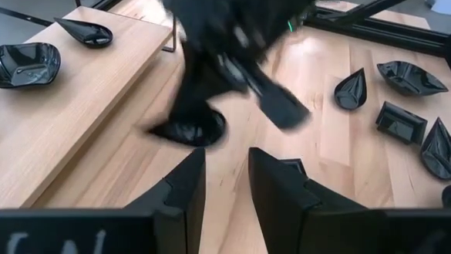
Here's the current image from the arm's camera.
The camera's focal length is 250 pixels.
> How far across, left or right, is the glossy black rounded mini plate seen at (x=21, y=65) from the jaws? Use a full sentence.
The left-right offset of the glossy black rounded mini plate seen at (x=21, y=65) with respect to the end effector is 25.4 cm left.
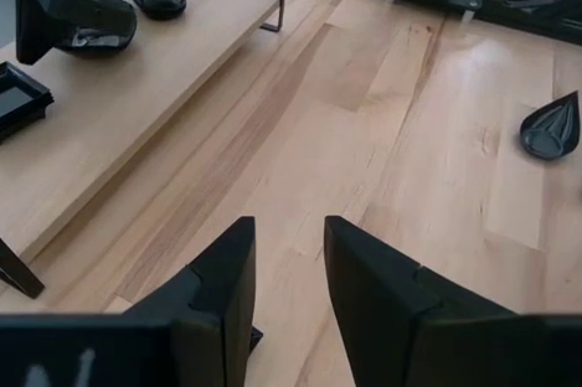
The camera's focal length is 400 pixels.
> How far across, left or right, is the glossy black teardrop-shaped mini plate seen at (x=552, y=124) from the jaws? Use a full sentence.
The left-right offset of the glossy black teardrop-shaped mini plate seen at (x=552, y=124) with respect to the end effector is 28.1 cm right.
